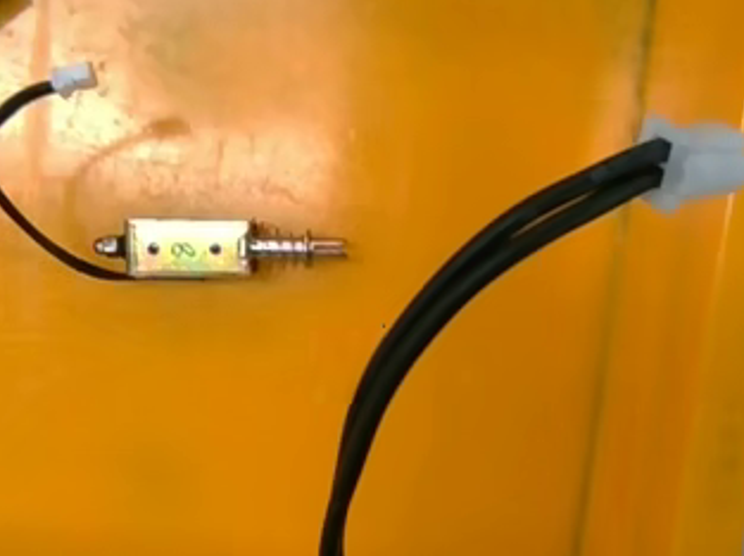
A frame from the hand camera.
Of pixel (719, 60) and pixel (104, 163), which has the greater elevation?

pixel (719, 60)

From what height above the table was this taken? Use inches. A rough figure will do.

10

